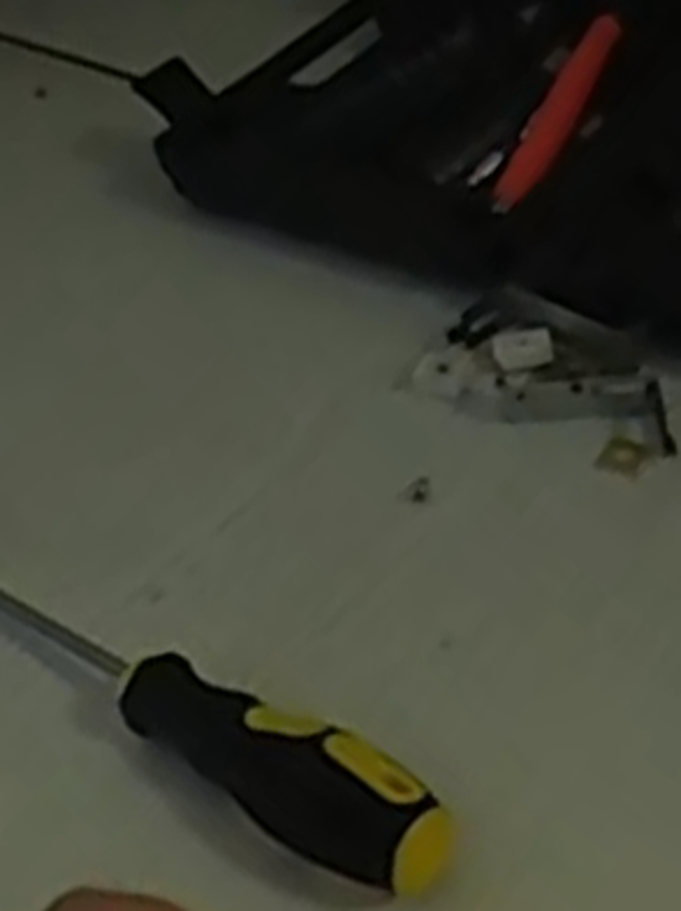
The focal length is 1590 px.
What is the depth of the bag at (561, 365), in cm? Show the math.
Edges: (412, 368), (677, 444)
Physical span ~ 9.0 cm
Span in pixels = sqrt((677 - 412)**2 + (444 - 368)**2) = 276 px
Distance = focal length * physical span / span in pixels = 1590 * 9.0 / 276 = 51.8 cm
